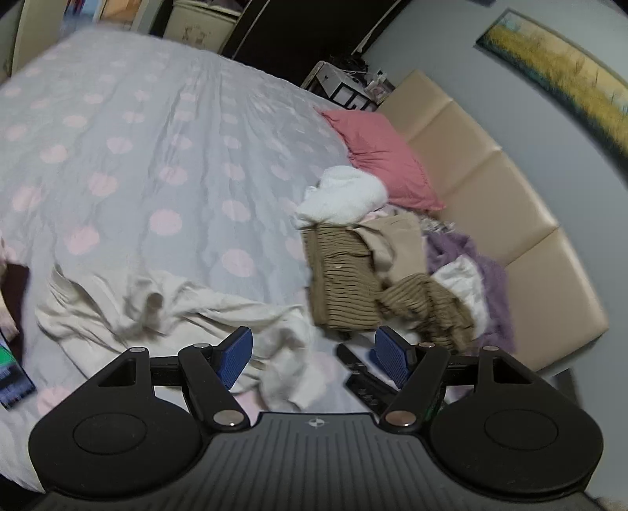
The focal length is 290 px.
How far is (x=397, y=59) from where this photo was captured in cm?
178.9

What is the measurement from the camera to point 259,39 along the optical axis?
1818mm

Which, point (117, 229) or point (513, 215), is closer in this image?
point (117, 229)

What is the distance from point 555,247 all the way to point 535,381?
1184 millimetres

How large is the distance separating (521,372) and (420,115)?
1763 millimetres

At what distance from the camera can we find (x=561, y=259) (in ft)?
2.72

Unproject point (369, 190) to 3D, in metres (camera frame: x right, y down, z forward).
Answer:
(0.162, -0.217, 0.849)

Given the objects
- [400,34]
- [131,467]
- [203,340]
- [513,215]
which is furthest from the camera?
[400,34]

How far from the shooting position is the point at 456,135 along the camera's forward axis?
128.8 centimetres

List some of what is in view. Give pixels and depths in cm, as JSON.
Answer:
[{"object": "crumpled cream garment", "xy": [188, 311], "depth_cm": 46.1}]

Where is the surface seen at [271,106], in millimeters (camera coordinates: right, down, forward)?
(-191, -681, 1133)

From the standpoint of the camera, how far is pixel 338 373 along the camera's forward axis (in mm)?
592

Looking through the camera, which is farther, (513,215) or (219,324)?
(513,215)

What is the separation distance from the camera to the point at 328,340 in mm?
627

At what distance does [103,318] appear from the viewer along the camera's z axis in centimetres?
36.3

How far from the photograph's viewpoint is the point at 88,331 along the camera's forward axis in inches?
13.66

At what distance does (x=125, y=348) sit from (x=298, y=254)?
461 millimetres

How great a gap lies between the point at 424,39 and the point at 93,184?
2232mm
